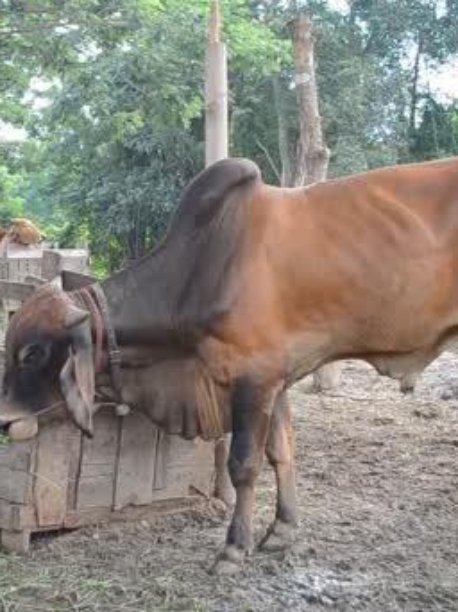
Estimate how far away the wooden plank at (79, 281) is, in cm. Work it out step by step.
Endpoints: (62, 286), (98, 278)
Actual span ~ 17.1 cm
Span in pixels = sqrt((98 - 62)**2 + (286 - 278)**2) = 37 px
Focal length ~ 1020 px
Distance from the camera = focal length * actual span / span in pixels = 1020 * 17.1 / 37 = 471.4 cm
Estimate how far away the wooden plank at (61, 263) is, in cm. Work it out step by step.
Endpoints: (40, 263), (88, 263)
Actual span ~ 26.1 cm
Span in pixels = 88 - 40 = 48 px
Distance from the camera = focal length * actual span / span in pixels = 1020 * 26.1 / 48 = 554.6 cm
